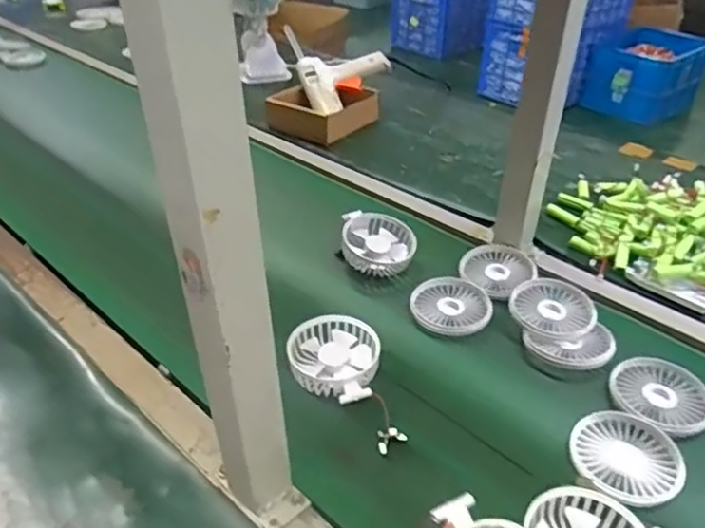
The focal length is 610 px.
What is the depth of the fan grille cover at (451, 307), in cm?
68.7
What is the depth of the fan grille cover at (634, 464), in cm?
52.4
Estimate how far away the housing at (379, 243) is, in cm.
76.5
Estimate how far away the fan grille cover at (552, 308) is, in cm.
66.9
